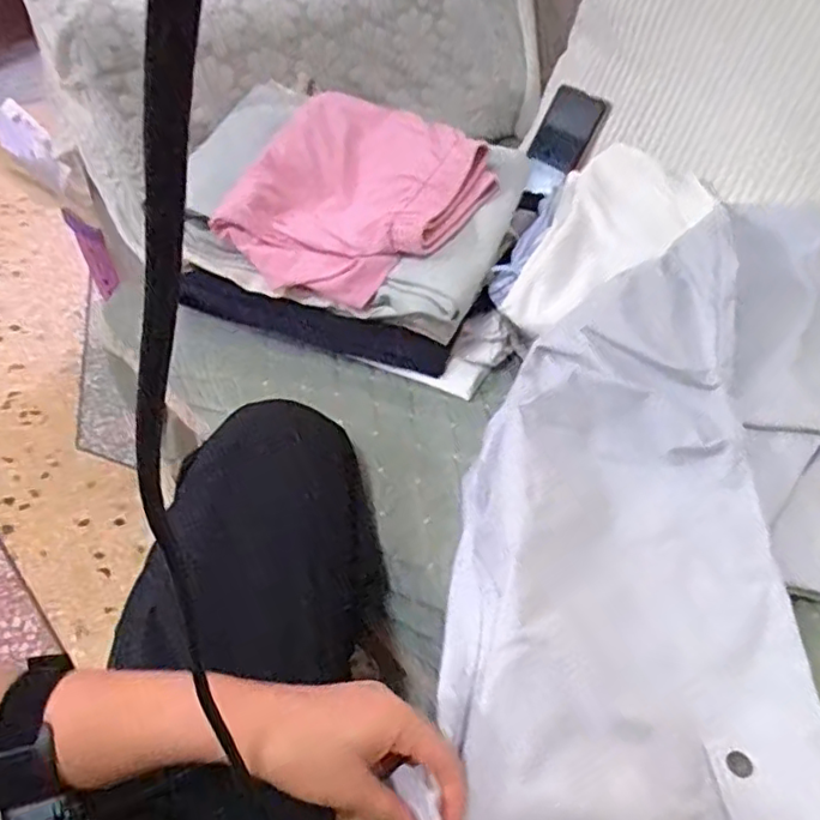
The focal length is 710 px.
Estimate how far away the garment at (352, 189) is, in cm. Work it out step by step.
Opposite edges: (418, 115), (270, 288)
Actual size ≈ 24.6 cm
Size in the image = √((418 - 270)² + (288 - 115)²) = 228 px
Distance = focal length × actual size / size in the image = 710 × 24.6 / 228 = 76.6 cm
